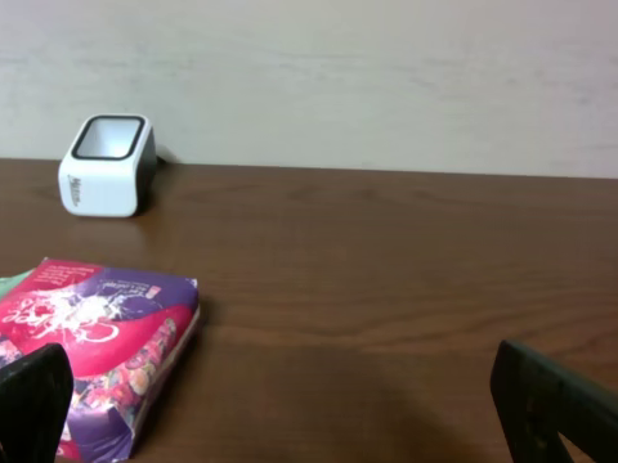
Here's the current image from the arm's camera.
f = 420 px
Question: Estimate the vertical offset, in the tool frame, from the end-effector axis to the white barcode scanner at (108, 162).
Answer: Shift 50 mm down.

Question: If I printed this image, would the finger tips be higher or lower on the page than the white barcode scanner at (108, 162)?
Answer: In the image, the finger tips appear lower than the white barcode scanner at (108, 162).

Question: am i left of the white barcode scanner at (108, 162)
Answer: no

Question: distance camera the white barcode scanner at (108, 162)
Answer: Somewhere near 453 mm.

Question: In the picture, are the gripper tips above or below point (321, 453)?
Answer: In the picture, the gripper tips are above point (321, 453).

